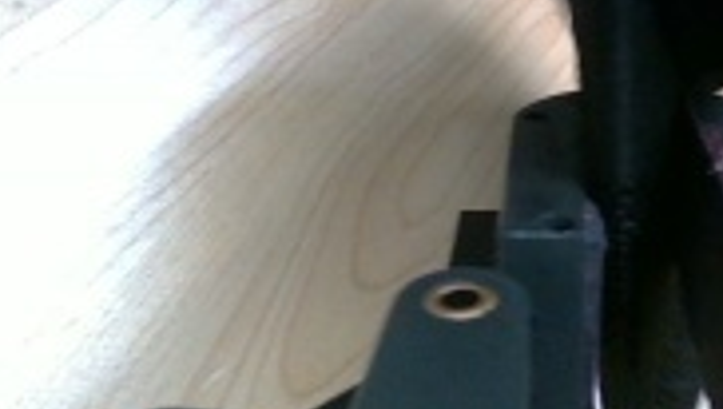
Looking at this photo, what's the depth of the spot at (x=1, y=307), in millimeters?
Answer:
about 185 millimeters
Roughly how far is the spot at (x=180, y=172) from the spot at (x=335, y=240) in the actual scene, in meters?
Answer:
about 0.038 meters
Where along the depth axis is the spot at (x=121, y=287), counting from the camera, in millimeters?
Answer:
about 193 millimeters
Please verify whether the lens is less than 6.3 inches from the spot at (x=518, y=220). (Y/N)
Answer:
Y
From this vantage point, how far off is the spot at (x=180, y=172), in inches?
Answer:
about 8.3 inches
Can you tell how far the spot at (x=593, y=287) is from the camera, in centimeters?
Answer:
about 8.1 centimeters
